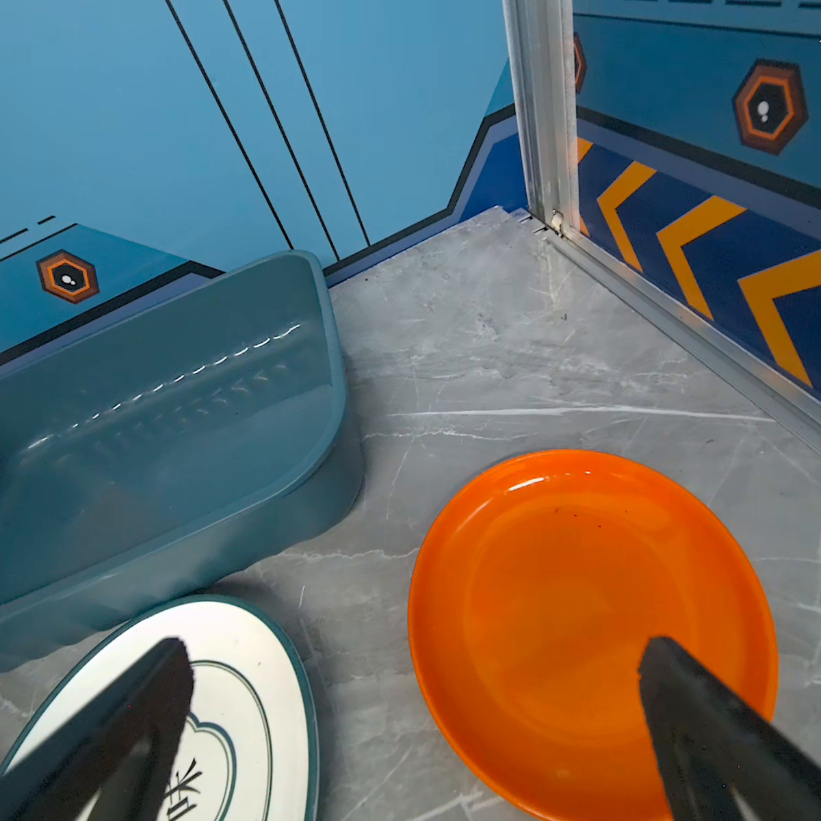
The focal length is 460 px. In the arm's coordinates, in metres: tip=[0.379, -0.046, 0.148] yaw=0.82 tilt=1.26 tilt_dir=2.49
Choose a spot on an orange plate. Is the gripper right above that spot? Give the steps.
Orange plate: pixel (574, 568)
Where the gripper would land: (504, 764)
Gap right in the image ≈ 0.044 m
Gap up in the image ≈ 0.071 m
Image right, in the arm's axes = (cos(yaw), sin(yaw)) = (cos(0.82), sin(0.82)) = (0.682, 0.731)
Image up, in the arm's axes = (-sin(yaw), cos(yaw)) = (-0.731, 0.682)
Move = gap right * image right + gap up * image up = 0.044 * (0.682, 0.731) + 0.071 * (-0.731, 0.682) = (-0.022, 0.081) m
Goal = tip + move = (0.379, -0.046) + (-0.022, 0.081) = (0.357, 0.035) m
Length of the move = sqrt((-0.022)^2 + 0.081^2) = 0.084 m
Lined up (within 0.02 m)? 0.084 >= 0.02, so no
